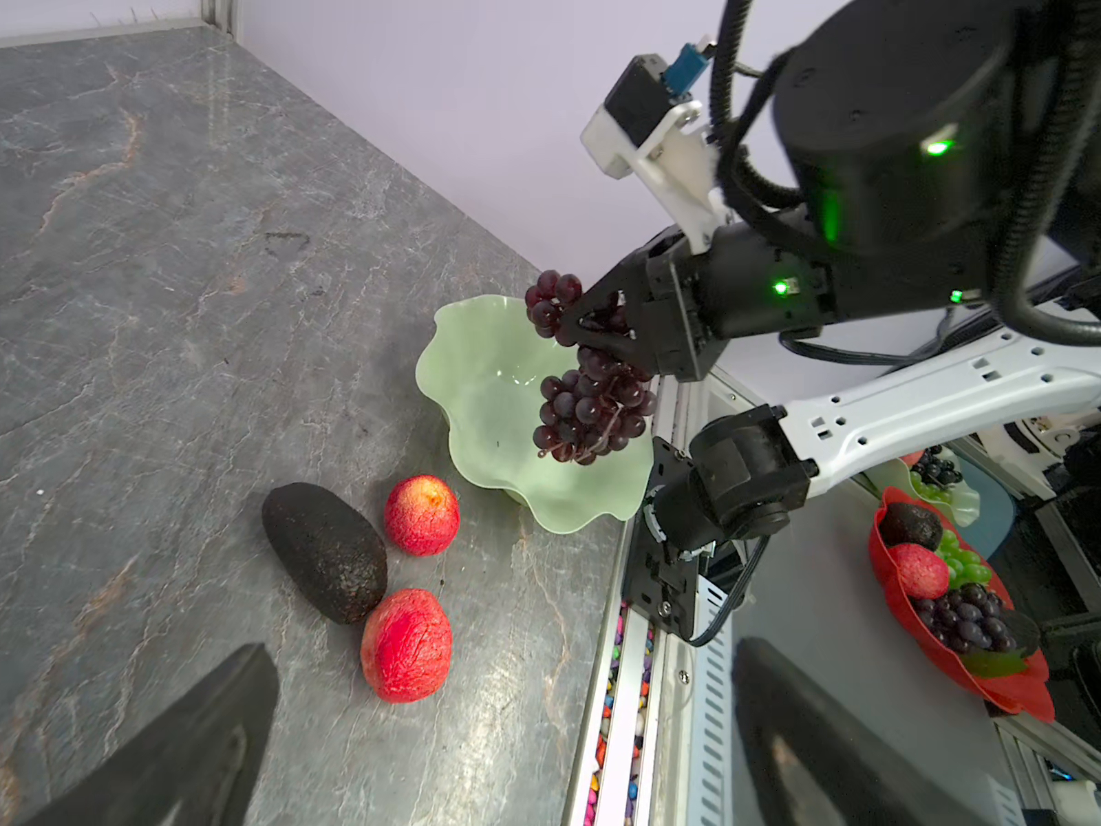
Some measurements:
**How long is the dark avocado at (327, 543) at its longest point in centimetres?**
The estimate for the length of the dark avocado at (327, 543) is 9.2 centimetres.

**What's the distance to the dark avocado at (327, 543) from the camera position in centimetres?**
From the lens, the dark avocado at (327, 543) is about 27.2 centimetres away.

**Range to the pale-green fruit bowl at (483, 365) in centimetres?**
Measured from the camera, the pale-green fruit bowl at (483, 365) is 45.3 centimetres away.

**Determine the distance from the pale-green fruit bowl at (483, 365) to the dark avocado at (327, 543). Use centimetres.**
As the crow flies, the pale-green fruit bowl at (483, 365) to the dark avocado at (327, 543) is 23.0 centimetres.

